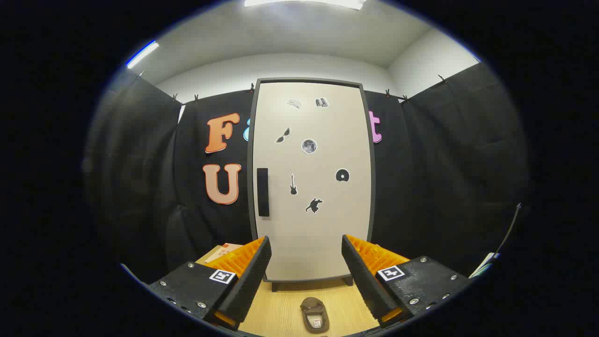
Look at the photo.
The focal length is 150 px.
measured depth of the guitar sticker near 292,186 (millimeters)	408
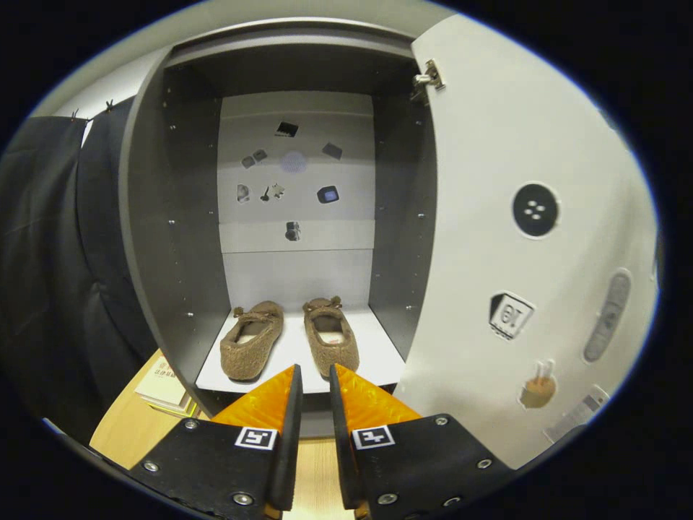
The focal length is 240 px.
measured depth of the booklet near 163,386 (millimeters)	389
